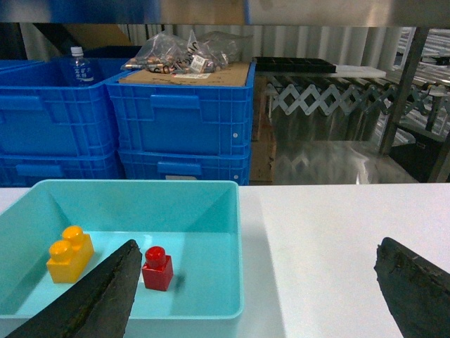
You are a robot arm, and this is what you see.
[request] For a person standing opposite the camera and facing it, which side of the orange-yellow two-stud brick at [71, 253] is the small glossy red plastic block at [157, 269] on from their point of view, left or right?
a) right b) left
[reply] b) left
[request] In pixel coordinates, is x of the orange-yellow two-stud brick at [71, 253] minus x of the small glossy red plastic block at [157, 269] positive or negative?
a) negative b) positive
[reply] a) negative
